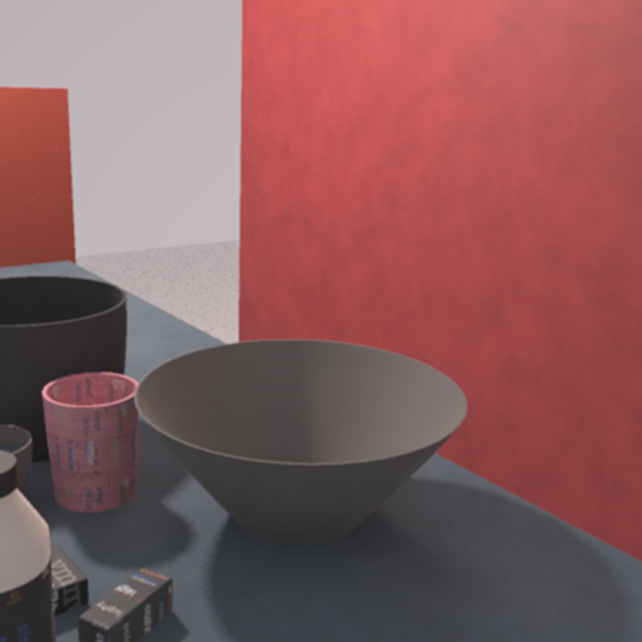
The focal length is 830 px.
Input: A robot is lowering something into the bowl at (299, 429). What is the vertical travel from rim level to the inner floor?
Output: 9.5 centimeters
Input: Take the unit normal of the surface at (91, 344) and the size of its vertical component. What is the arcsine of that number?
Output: 2°
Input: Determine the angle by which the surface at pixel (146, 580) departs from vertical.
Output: 90°
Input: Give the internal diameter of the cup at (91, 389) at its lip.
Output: 6.5 centimeters
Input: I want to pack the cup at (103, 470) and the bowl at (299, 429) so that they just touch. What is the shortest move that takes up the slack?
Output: 1.1 centimeters
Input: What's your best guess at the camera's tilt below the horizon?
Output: 17°
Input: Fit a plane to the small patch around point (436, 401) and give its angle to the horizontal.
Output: 56°
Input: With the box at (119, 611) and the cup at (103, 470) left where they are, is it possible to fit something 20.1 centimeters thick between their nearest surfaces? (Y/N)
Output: N
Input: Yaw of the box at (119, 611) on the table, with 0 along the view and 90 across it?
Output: 27°
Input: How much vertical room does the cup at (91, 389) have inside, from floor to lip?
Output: 8.1 centimeters
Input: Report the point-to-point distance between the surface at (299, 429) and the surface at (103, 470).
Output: 16.5 centimeters
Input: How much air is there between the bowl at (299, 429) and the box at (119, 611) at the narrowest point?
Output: 6.4 centimeters
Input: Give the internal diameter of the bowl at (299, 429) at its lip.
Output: 23.5 centimeters
